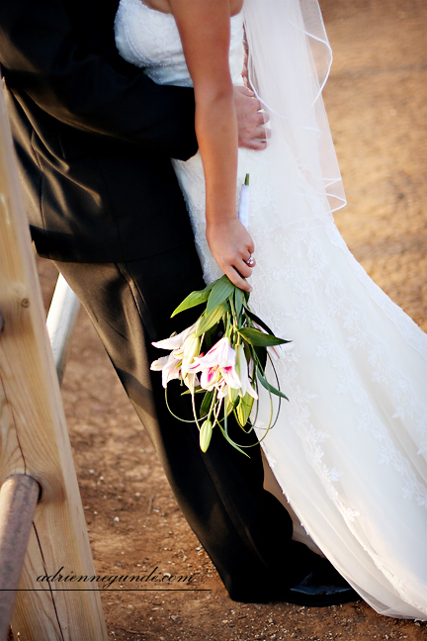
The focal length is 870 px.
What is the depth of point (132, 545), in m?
2.369
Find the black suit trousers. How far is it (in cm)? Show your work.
Position in the image: (189, 472)
Edges: (112, 264), (275, 596)
Size in the image = sqrt((275 - 112)**2 + (596 - 264)**2) = 370 px
Actual size ~ 81.9 cm
Depth = focal length * actual size / size in the image = 870 * 81.9 / 370 = 192.6 cm
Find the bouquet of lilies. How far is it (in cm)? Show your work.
Position in the image: (220, 358)
Edges: (232, 445), (246, 180)
Size in the image = sqrt((246 - 232)**2 + (445 - 180)**2) = 265 px
Actual size ~ 51.9 cm
Depth = focal length * actual size / size in the image = 870 * 51.9 / 265 = 170.4 cm
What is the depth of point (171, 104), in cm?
168.5
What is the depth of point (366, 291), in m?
1.959
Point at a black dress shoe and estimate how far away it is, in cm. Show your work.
Position in the image: (320, 588)
Edges: (275, 599), (350, 586)
Size in the image = sqrt((350 - 275)**2 + (599 - 586)**2) = 76 px
Actual size ~ 18.0 cm
Depth = focal length * actual size / size in the image = 870 * 18.0 / 76 = 206.1 cm
